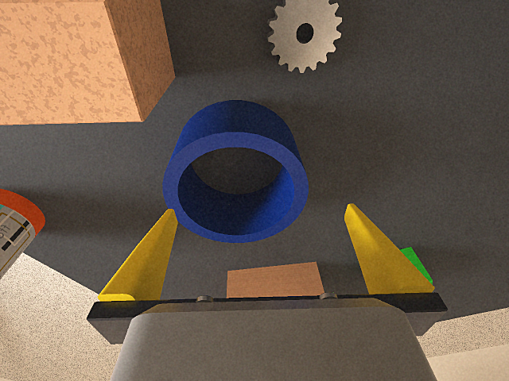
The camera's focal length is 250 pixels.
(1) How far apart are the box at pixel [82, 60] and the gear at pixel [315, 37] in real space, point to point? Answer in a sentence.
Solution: The direct distance between the box at pixel [82, 60] and the gear at pixel [315, 37] works out to 11.5 cm.
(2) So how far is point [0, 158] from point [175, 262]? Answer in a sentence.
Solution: From point [0, 158] to point [175, 262] it is 17.8 cm.
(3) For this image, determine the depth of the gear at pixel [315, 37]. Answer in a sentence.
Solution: By my estimate, the gear at pixel [315, 37] is 13.9 cm from the camera.
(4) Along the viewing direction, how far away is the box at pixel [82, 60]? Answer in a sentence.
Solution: The distance from the camera to the box at pixel [82, 60] is 9.1 cm.
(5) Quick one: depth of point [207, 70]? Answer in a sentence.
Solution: From the lens, point [207, 70] is about 15.8 cm away.
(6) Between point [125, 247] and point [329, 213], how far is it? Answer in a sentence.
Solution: The real-world distance between point [329, 213] and point [125, 247] is approximately 21.7 cm.
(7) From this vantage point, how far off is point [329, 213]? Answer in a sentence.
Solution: The distance between the lens and point [329, 213] is 24.6 cm.
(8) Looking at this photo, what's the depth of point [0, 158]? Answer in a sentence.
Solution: Relative to the camera, point [0, 158] sits at a depth of 19.2 cm.
